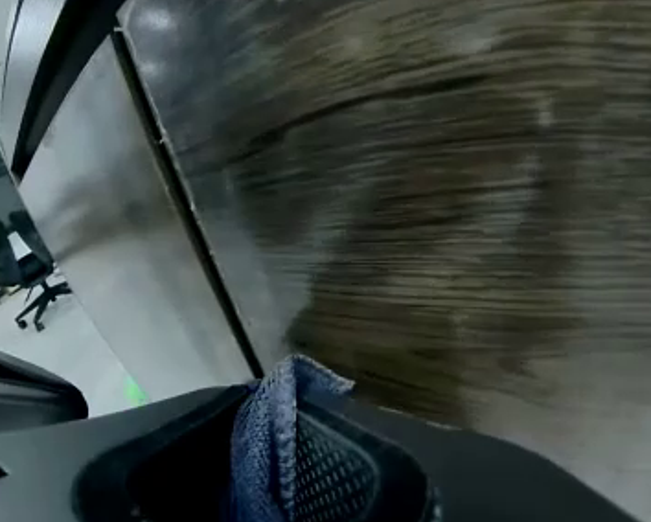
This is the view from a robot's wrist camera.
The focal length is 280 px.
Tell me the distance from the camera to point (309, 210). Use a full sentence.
Point (309, 210) sits 7.8cm from the camera.

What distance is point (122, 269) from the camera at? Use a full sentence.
Point (122, 269) is at a depth of 16.4cm.

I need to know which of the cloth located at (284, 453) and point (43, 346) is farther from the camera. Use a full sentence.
Of the pair the cloth located at (284, 453) and point (43, 346), the one farther out is point (43, 346).

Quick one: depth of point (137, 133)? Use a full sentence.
The camera is separated from point (137, 133) by 8.9cm.

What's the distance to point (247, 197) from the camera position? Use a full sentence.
Looking through the camera, point (247, 197) is about 8.5cm away.

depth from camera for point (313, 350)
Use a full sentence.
From the lens, point (313, 350) is about 11.3cm away.

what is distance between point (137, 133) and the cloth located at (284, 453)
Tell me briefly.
Straight-line distance, point (137, 133) to the cloth located at (284, 453): 13.0cm.

